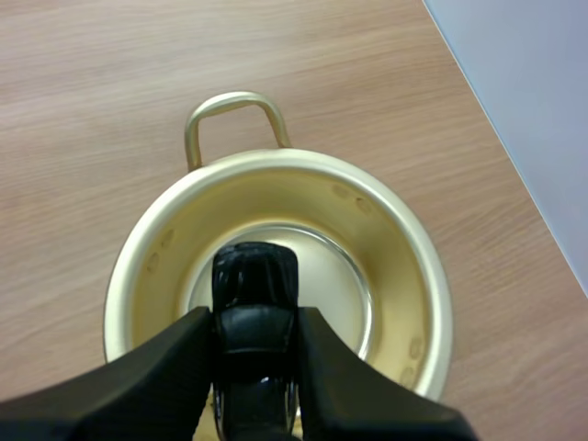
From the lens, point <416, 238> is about 7.4 inches away.
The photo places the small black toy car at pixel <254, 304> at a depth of 4.2 inches.
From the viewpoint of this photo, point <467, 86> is 12.3 inches away.
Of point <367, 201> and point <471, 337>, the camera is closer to point <367, 201>.
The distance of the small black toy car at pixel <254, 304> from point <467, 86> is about 11.8 inches.
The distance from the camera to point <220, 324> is 4.2 inches.
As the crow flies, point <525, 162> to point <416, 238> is 6.3 inches.
